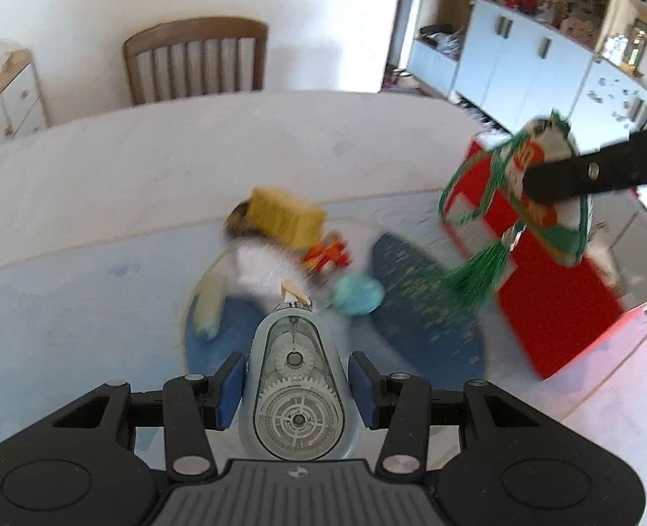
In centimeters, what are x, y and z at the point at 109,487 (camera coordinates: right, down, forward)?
(-3.7, 3.9, 4.5)

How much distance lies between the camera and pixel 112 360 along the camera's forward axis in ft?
0.744

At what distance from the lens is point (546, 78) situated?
1638 mm

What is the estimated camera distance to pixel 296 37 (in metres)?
1.084

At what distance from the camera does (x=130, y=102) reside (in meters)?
1.011

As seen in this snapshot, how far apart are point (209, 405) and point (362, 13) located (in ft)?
4.579

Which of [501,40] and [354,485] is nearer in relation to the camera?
[354,485]

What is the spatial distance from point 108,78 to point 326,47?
77.7cm

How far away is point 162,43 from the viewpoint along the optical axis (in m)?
0.839

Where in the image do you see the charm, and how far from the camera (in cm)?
(572, 226), 11.9 cm

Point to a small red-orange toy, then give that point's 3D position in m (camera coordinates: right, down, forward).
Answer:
(327, 255), at (0.003, -0.006, 0.299)

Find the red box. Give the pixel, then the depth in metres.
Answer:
(554, 300), 0.248 metres

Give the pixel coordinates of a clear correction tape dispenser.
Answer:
[296, 386]

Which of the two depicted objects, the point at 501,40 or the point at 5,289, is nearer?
the point at 5,289

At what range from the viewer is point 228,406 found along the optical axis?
0.107 m

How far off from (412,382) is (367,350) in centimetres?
16.9

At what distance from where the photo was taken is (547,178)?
116 millimetres

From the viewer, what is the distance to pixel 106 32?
0.789 m

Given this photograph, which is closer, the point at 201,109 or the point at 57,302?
the point at 57,302

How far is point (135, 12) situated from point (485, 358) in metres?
1.225

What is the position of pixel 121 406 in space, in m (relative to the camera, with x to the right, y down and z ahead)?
(-0.052, 0.037, 0.077)

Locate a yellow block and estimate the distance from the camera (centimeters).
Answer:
[286,217], 28.6 centimeters
